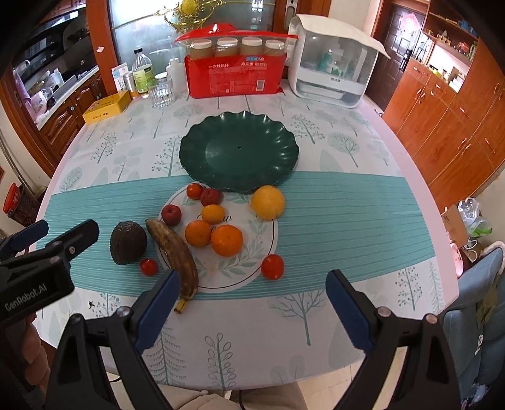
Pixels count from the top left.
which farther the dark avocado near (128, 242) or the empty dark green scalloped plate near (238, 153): the empty dark green scalloped plate
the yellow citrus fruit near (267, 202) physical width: 5 centimeters
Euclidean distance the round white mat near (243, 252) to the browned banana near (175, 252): 10 centimeters
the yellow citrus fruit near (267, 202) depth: 28 centimeters
